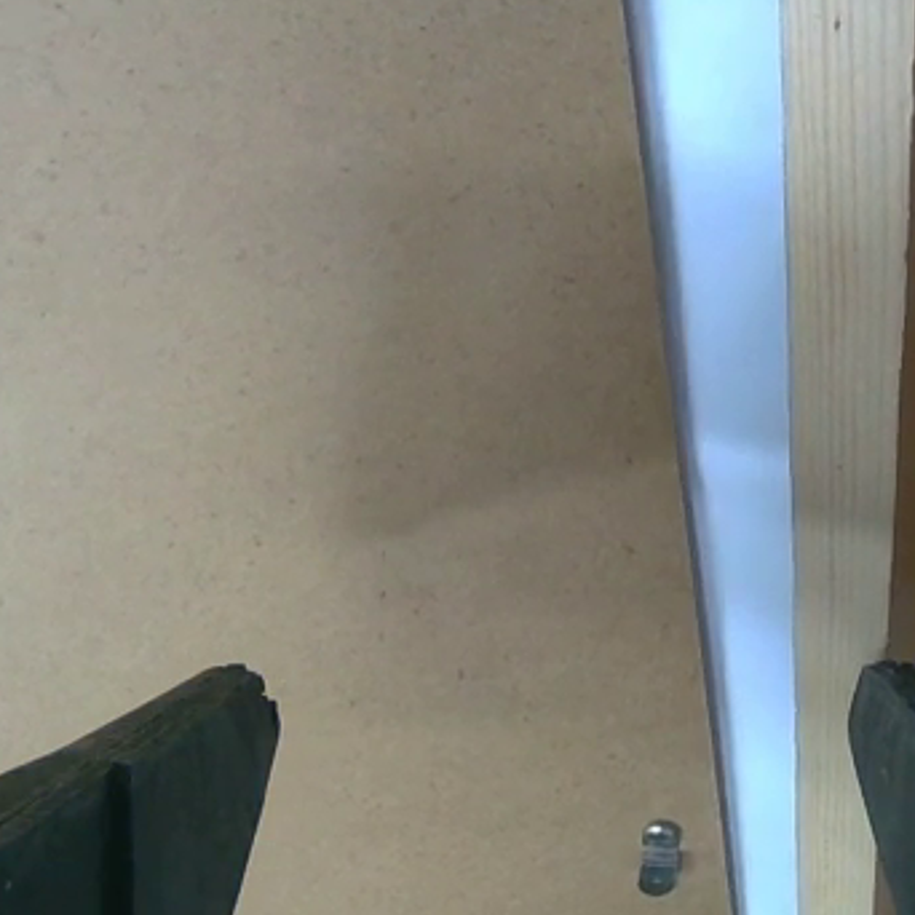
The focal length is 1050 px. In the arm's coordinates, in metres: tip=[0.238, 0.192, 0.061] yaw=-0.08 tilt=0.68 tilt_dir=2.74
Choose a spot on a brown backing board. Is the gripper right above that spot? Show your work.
Brown backing board: at (201, 319)
Where the gripper would land: (733, 526)
Offset right in the picture ≈ -0.077 m
Offset up in the picture ≈ 0.032 m
Picture right, in the arm's axes = (cos(yaw), sin(yaw)) = (cos(-0.08), sin(-0.08)) = (0.997, -0.080)
Picture up, in the arm's axes = (-sin(yaw), cos(yaw)) = (0.080, 0.997)
Move = offset right × picture right + offset up × picture up = -0.077 × (0.997, -0.080) + 0.032 × (0.080, 0.997) = (-0.074, 0.038) m
Target = tip + move = (0.238, 0.192) + (-0.074, 0.038) = (0.164, 0.230) m
Distance to move = √((-0.074)² + 0.038²) = 0.083 m
Lined up (within 0.02 m)? 0.083 ≥ 0.02, so no
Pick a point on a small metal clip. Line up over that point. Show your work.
Small metal clip: at (659, 873)
Where the gripper would land: (733, 526)
Offset right in the picture ≈ -0.005 m
Offset up in the picture ≈ -0.091 m
Picture right, in the arm's axes = (cos(yaw), sin(yaw)) = (cos(-0.08), sin(-0.08)) = (0.997, -0.080)
Picture up, in the arm's axes = (-sin(yaw), cos(yaw)) = (0.080, 0.997)
Move = offset right × picture right + offset up × picture up = -0.005 × (0.997, -0.080) + (-0.091) × (0.080, 0.997) = (-0.012, -0.090) m
Target = tip + move = (0.238, 0.192) + (-0.012, -0.090) = (0.226, 0.102) m
Distance to move = √((-0.012)² + (-0.090)²) = 0.091 m
Lined up before moving (within 0.02 m)? 0.091 ≥ 0.02, so no
